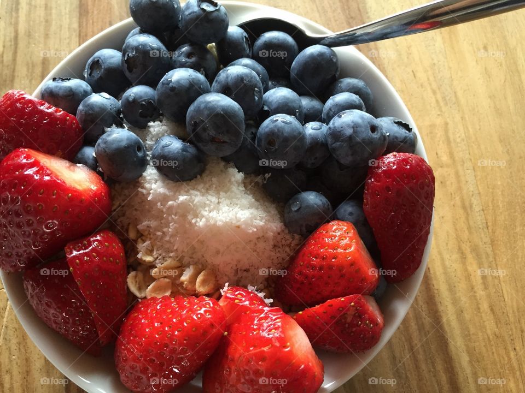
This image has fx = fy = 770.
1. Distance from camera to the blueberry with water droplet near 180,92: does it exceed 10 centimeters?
yes
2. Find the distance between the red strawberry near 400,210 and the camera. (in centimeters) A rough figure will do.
21 centimeters
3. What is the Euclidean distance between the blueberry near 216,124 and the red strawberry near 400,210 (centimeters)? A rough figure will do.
6 centimeters
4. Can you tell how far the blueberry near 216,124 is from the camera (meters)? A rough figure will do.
0.21 meters
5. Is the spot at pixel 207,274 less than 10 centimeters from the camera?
no
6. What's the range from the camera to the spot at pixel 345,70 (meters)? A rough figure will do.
0.24 meters
